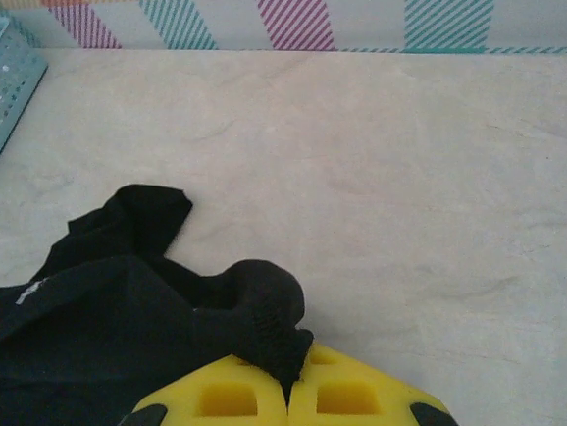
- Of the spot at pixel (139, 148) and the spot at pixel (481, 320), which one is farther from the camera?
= spot at pixel (139, 148)
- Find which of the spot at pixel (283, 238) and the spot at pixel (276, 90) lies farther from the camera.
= spot at pixel (276, 90)
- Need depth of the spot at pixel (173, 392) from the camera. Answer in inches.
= 2.7
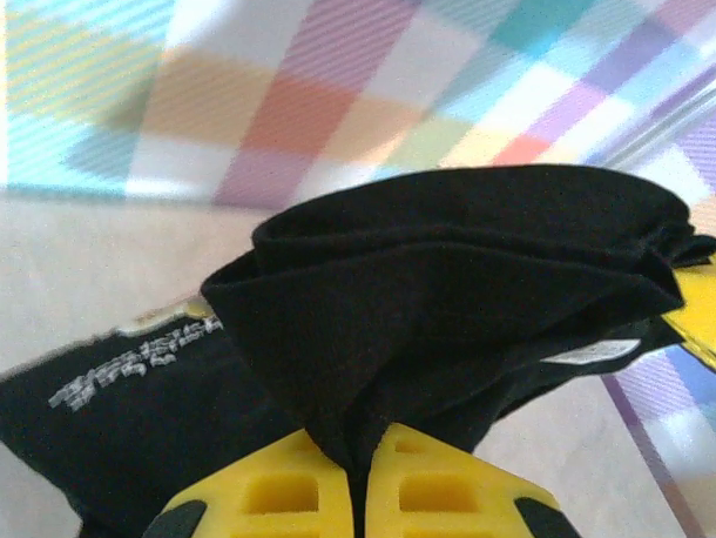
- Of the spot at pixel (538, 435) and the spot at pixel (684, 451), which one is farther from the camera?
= spot at pixel (684, 451)
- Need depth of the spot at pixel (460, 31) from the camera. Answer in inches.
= 15.8
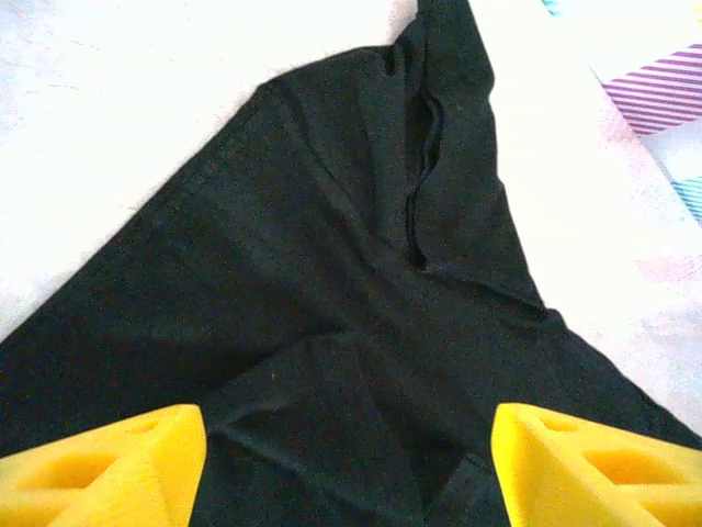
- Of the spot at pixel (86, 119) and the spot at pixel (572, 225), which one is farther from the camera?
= spot at pixel (572, 225)
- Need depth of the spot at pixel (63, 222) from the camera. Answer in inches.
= 6.2
